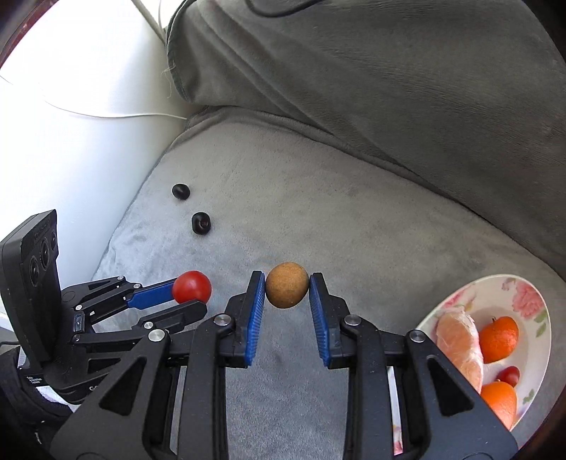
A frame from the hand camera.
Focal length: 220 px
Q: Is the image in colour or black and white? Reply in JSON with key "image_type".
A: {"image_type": "colour"}
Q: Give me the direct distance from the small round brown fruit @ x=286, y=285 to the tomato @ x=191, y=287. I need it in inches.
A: Around 3.3 inches
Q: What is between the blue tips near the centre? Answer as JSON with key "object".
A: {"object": "small round brown fruit-like object"}
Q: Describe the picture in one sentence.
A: A black robotic gripper with blue-tipped fingers holds a small round brown object over a grey fabric surface, with a second gripper holding a round red object at the left and floral-patterned dishware with fruit-like items at the lower right.
